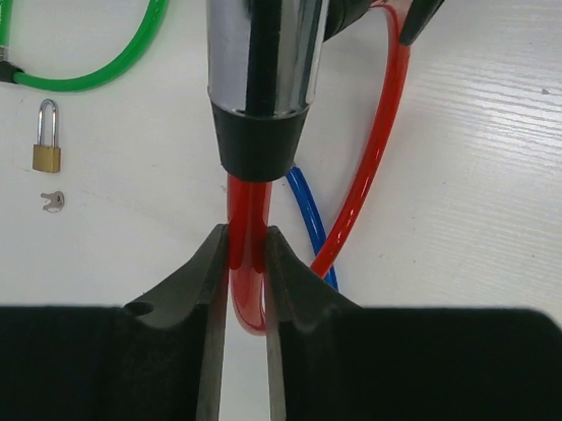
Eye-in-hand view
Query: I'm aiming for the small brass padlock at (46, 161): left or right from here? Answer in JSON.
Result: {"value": "left"}
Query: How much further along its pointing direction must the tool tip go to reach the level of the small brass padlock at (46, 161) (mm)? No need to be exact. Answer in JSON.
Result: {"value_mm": 190}
